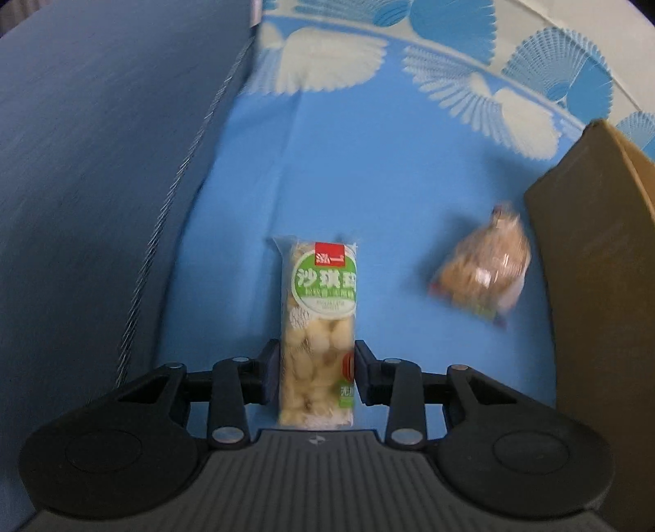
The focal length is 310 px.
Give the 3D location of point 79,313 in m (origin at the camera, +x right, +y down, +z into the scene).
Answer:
(-0.097, 0.016, 0.094)

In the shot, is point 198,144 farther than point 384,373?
Yes

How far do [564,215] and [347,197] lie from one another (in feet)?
0.64

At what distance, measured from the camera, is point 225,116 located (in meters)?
0.25

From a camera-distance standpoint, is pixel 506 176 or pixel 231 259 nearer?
pixel 231 259

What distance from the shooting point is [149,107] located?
0.12 meters

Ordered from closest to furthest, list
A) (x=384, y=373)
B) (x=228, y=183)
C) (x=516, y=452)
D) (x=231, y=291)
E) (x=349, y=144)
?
(x=516, y=452) < (x=384, y=373) < (x=231, y=291) < (x=228, y=183) < (x=349, y=144)

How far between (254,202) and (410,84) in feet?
0.84

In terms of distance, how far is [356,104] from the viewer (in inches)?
10.81

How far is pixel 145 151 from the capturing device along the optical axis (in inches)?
5.19

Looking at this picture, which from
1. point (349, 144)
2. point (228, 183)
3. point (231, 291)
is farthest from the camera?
point (349, 144)

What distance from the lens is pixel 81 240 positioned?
3.66 inches

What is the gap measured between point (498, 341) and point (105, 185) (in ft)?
0.84

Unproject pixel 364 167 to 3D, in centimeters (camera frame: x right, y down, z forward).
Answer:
(3.6, -8.8, 23.8)

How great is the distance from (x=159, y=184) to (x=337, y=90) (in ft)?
0.73

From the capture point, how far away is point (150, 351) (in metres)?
0.16

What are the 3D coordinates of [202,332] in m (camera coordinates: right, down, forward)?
(-0.071, 0.035, 0.172)

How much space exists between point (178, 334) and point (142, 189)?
8.8cm

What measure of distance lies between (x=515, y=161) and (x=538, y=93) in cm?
20.2

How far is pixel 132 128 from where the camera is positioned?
0.11 metres

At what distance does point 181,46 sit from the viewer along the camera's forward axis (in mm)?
133

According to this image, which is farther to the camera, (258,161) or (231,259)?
(258,161)

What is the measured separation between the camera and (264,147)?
237mm
